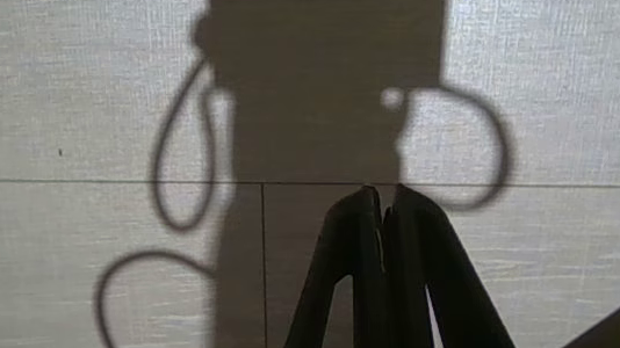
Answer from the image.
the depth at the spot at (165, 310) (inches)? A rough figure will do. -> 19
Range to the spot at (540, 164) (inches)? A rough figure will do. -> 18
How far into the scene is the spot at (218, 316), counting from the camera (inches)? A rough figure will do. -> 19
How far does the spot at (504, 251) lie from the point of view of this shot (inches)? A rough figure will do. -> 18
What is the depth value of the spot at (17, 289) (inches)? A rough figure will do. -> 19
